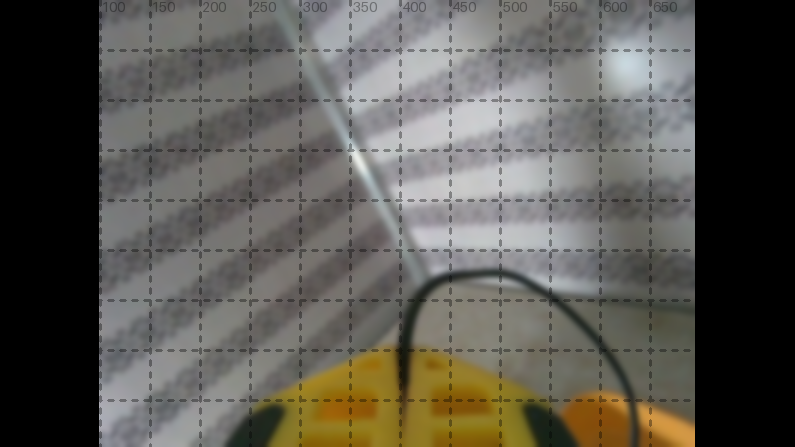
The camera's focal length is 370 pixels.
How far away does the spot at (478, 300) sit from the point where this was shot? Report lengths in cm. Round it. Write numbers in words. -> Eighty-eight centimetres
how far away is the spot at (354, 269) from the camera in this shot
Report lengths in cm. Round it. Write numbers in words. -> Ninety-six centimetres
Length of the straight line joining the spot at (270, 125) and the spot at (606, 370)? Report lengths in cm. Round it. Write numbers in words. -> Eighty-one centimetres
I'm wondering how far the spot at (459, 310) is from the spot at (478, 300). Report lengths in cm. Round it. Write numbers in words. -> Five centimetres
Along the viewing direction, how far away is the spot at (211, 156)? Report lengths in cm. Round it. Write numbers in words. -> Seventy-five centimetres
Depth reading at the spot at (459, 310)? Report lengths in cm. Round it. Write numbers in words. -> Eighty-eight centimetres
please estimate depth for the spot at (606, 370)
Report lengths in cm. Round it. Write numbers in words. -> Fifty-six centimetres
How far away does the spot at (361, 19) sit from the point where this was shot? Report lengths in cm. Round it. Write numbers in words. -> Seventy-four centimetres
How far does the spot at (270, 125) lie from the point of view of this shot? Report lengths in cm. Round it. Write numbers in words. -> Eighty-three centimetres
